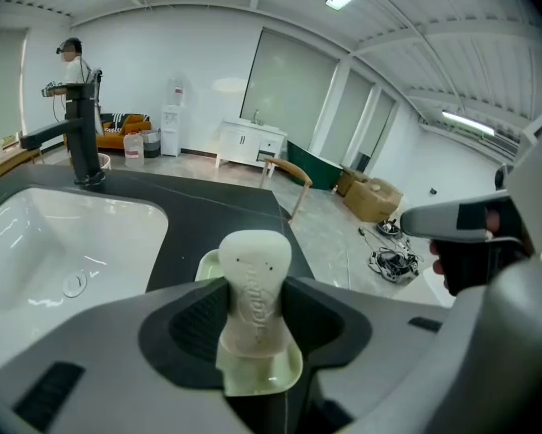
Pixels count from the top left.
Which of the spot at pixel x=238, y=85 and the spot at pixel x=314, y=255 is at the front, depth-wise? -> the spot at pixel x=314, y=255
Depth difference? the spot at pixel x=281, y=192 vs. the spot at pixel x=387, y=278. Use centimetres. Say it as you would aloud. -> seventy-five centimetres
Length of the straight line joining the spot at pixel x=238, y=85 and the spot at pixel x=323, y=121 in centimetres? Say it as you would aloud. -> one hundred fifty-nine centimetres
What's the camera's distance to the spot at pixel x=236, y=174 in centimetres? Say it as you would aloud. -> two hundred thirteen centimetres
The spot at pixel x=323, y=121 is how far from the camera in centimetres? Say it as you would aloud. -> two hundred forty centimetres
